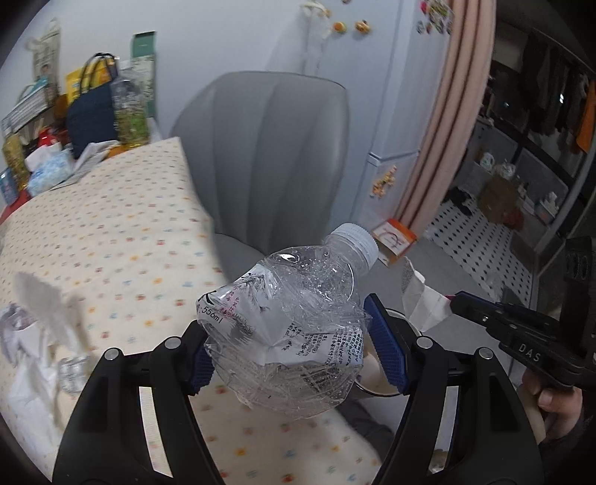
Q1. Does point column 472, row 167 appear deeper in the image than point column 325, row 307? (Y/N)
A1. Y

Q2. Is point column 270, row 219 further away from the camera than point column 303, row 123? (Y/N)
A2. Y

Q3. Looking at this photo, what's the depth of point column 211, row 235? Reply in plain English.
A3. Maybe 27.9 cm.

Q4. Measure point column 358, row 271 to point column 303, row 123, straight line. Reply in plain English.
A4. 38.9 cm or so.

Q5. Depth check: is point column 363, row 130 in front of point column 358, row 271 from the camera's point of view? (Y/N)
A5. N

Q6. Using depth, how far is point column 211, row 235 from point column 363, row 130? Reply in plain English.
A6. My estimate is 81.3 cm.

